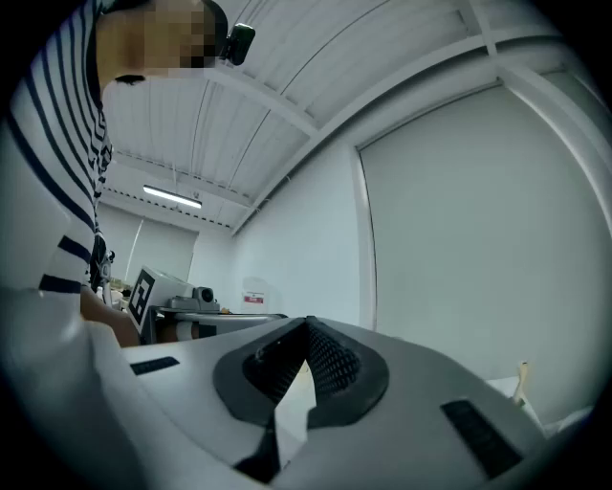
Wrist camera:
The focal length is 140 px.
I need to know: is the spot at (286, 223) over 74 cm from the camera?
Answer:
Yes
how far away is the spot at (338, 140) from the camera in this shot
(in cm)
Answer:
About 127.2 cm
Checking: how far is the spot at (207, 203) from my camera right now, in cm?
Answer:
About 281.5 cm
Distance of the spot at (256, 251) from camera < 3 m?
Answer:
Yes
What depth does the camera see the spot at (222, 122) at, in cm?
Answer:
About 121.8 cm
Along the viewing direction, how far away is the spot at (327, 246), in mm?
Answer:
About 1014 mm
